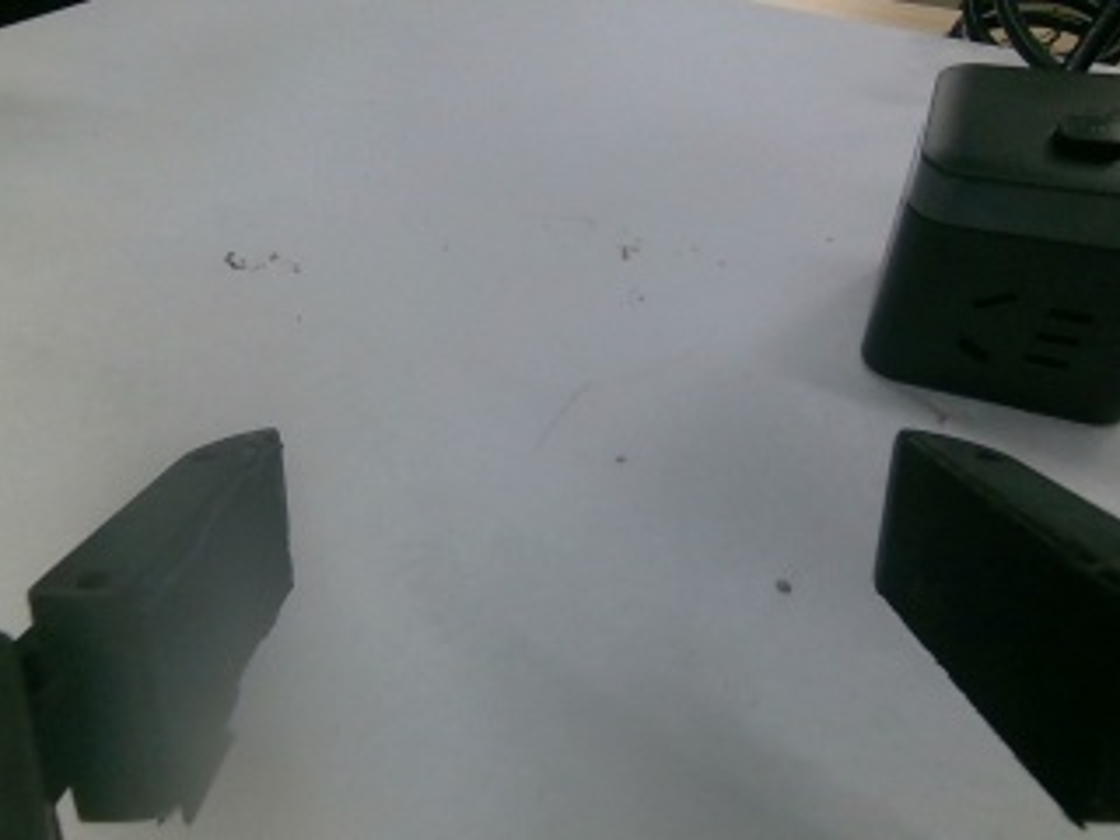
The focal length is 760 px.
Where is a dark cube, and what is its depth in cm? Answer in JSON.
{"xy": [1076, 246], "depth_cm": 14.9}
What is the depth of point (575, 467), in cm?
17.8
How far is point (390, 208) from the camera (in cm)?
27.2
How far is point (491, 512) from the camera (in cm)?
17.1
